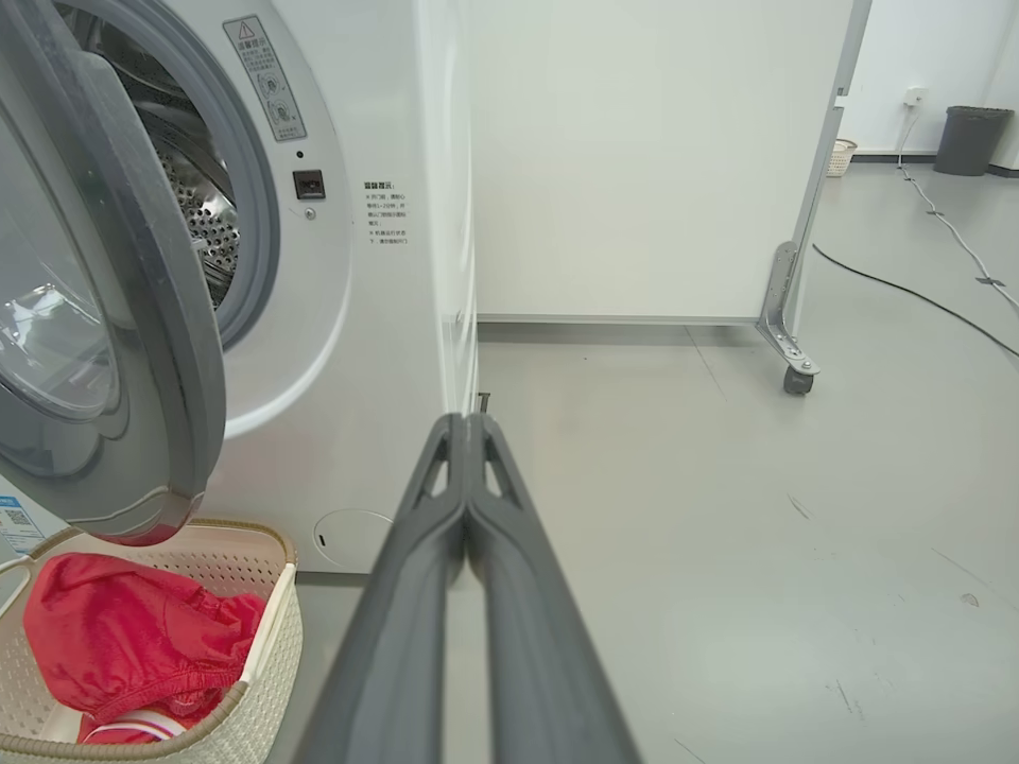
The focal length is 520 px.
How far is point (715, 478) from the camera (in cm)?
77.9
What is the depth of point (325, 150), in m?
0.376
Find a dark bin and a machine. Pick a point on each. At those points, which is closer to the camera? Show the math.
Dark bin: pixel (976, 125), depth ~ 220.6 cm
Machine: pixel (126, 192), depth ~ 20.4 cm
Compare the depths: 20.4 < 220.6
Closer: machine
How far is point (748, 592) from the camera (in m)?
0.611
